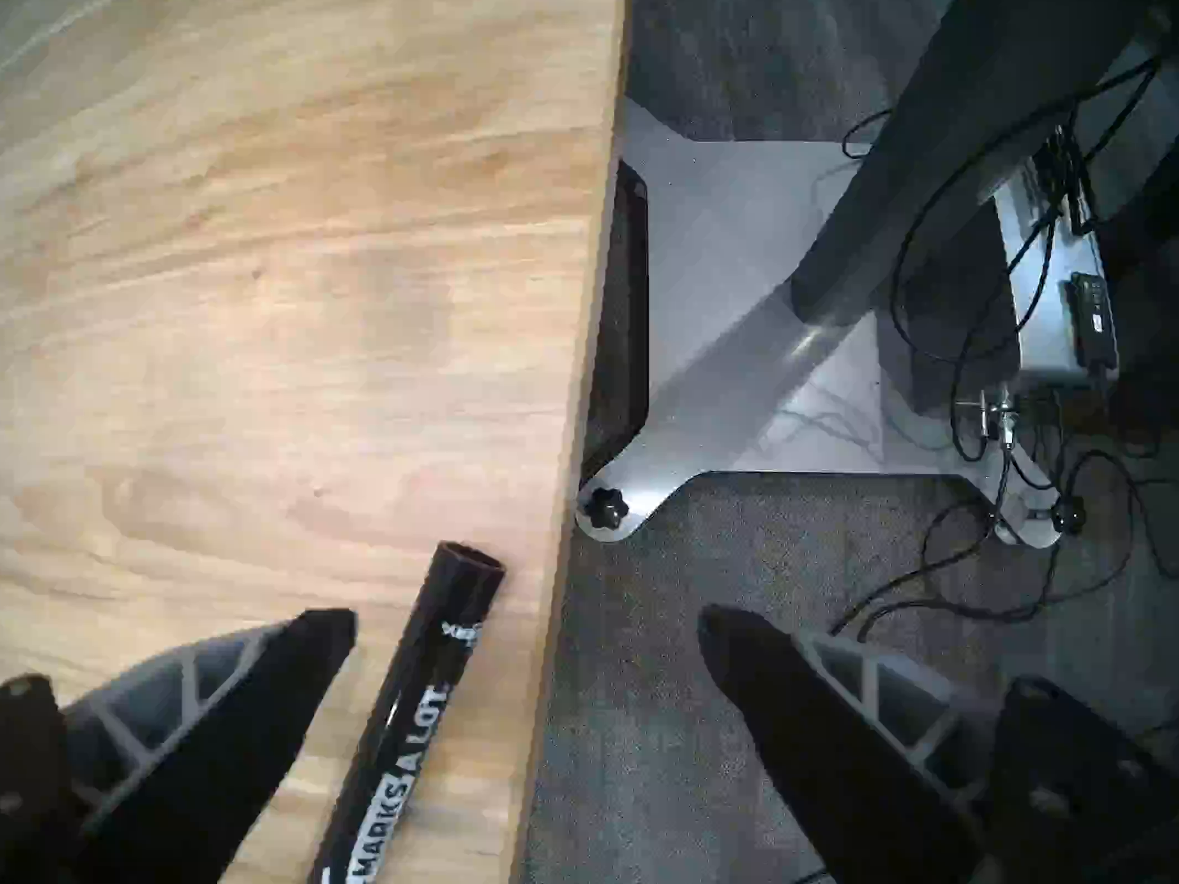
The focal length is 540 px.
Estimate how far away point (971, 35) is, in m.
0.272
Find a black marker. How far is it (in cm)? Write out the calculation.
Position in the image: (388, 780)
Edge pixels: (349, 767), (413, 793)
Apparent size = √((413 − 349)² + (793 − 767)²) = 69 px
Physical size ≈ 1.8 cm
Depth = focal length × physical size ÷ apparent size = 540 × 1.8 ÷ 69 = 14.1 cm
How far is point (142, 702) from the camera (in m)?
0.068
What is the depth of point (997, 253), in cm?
50.6
